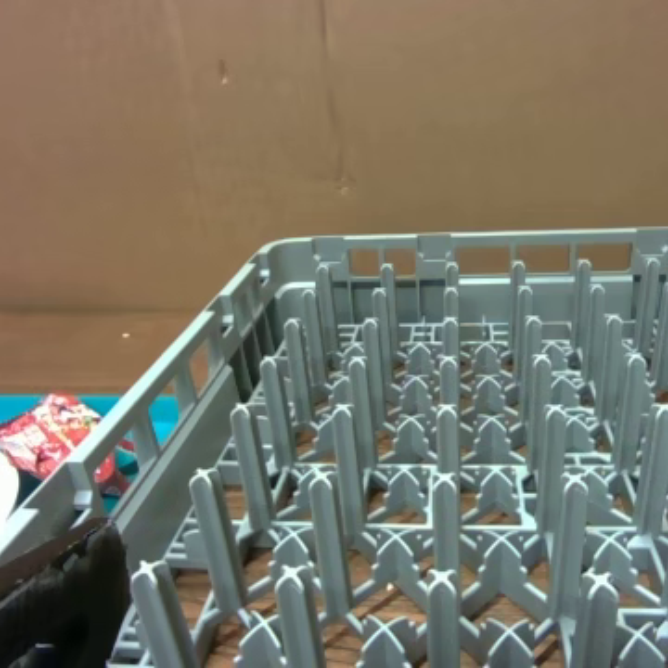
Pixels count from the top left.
The shiny red snack wrapper @ (38, 436) sits 40.5 cm from the gripper's fingertips.
